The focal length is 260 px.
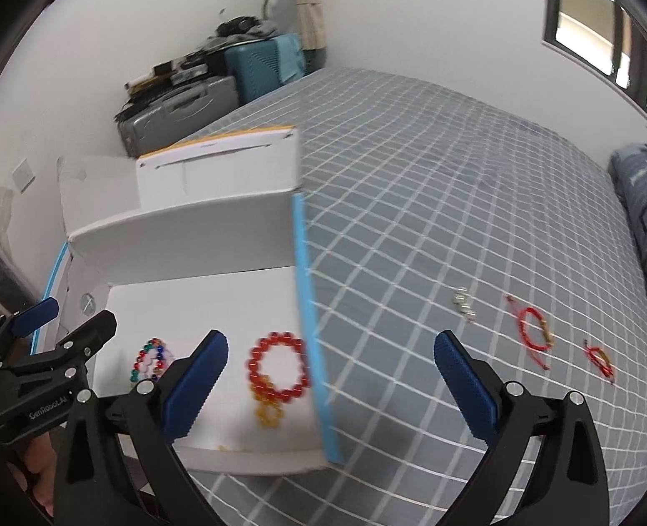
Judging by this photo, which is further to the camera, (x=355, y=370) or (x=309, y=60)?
(x=309, y=60)

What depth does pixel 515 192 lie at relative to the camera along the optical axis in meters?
0.462

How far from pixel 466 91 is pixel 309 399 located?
3.754ft

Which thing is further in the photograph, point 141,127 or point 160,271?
point 141,127

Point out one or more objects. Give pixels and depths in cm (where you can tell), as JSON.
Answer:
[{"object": "window", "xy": [598, 33]}, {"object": "small yellow bead ring", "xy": [269, 412]}, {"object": "multicoloured bead bracelet", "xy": [150, 360]}, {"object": "white grid", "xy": [452, 179], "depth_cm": 47.9}, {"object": "white open box", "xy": [181, 225], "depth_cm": 24.9}, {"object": "blue patterned pillow", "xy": [643, 191]}]

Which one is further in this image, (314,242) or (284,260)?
(314,242)

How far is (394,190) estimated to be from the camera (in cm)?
44.3

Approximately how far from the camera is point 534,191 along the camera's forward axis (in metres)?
0.470

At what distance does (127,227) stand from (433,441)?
402mm

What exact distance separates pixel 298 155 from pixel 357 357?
354mm

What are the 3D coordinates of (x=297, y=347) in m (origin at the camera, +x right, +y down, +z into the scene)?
(-0.028, 0.089, 0.260)

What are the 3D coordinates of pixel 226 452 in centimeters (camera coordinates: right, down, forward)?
(-9.9, 18.7, 19.1)

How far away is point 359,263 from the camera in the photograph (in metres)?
0.332

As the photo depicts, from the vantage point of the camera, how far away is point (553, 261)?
0.333m

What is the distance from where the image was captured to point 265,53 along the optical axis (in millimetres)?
752

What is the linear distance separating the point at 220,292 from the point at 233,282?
0.021 m

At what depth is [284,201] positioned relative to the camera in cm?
24.5

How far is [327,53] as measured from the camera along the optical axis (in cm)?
95.4
